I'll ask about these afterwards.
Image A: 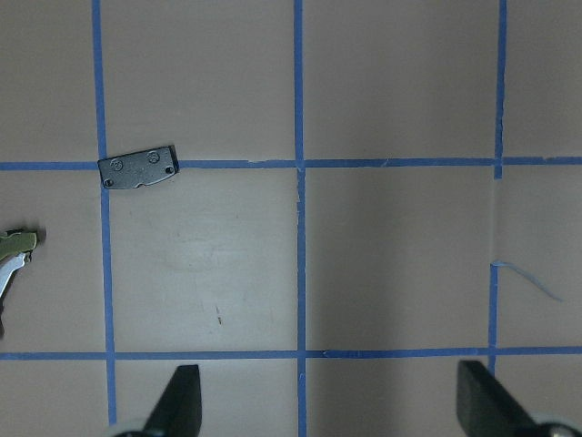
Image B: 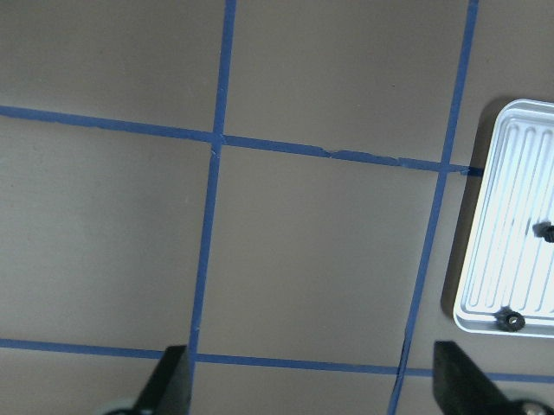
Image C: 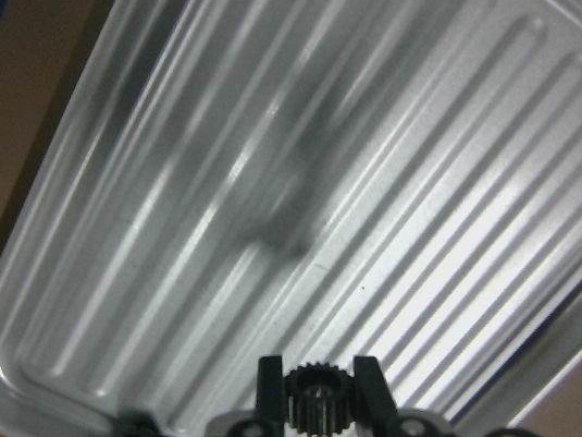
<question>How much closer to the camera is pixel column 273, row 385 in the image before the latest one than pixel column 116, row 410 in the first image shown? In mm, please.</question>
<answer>76 mm</answer>
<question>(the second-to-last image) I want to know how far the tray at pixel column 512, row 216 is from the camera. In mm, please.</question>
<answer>447 mm</answer>
